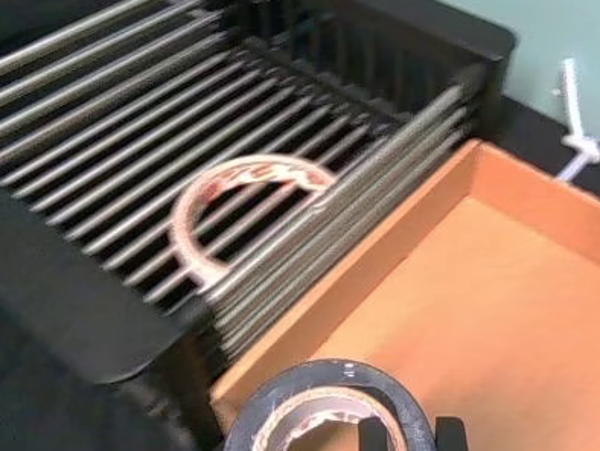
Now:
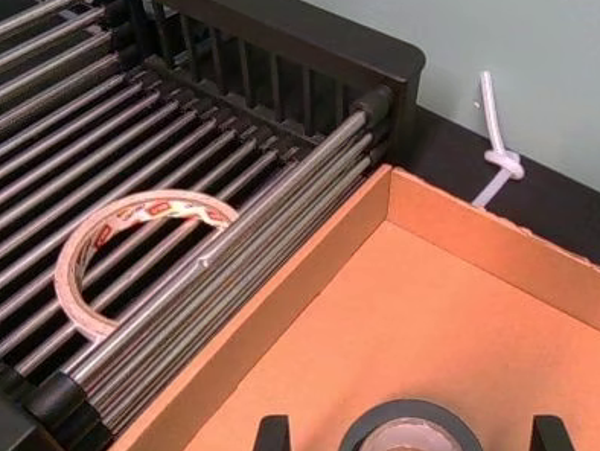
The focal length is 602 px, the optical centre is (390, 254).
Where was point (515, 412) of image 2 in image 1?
[588, 378]
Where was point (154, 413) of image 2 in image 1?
[265, 345]
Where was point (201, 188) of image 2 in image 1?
[300, 154]
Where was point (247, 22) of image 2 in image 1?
[350, 3]
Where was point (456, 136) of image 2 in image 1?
[533, 122]
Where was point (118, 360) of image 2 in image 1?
[242, 290]
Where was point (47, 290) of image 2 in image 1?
[163, 238]
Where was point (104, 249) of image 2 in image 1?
[212, 205]
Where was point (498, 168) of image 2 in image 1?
[576, 152]
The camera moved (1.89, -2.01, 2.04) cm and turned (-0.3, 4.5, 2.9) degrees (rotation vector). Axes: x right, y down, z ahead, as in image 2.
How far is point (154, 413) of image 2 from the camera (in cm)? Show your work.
Match in image 1: (265, 345)
Lens distortion: small
Corrected for the turn = (265, 345) rotated by (0.3, -4.5, -2.9) degrees = (220, 351)
Parallax in x = 220 - 154 = 66 px
Pixels from centre = 220 - 390 = -170 px
Depth = (focal length * move right - pixels from centre * move ahead) / parallax = (602 * 1.89 - (-170) * 2.04) / 66 = (1137.78 - (-346.8)) / 66 = 1484.58 / 66 = 22.5 cm
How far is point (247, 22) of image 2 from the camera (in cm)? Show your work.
Match in image 1: (350, 3)
Lens distortion: small
Corrected for the turn = (350, 3) rotated by (0.3, -4.5, -2.9) degrees = (289, 1)
Parallax in x = 289 - 247 = 42 px
Pixels from centre = 289 - 390 = -101 px
Depth = (focal length * move right - pixels from centre * move ahead) / parallax = (602 * 1.89 - (-101) * 2.04) / 42 = (1137.78 - (-206.04)) / 42 = 1343.82 / 42 = 32.0 cm
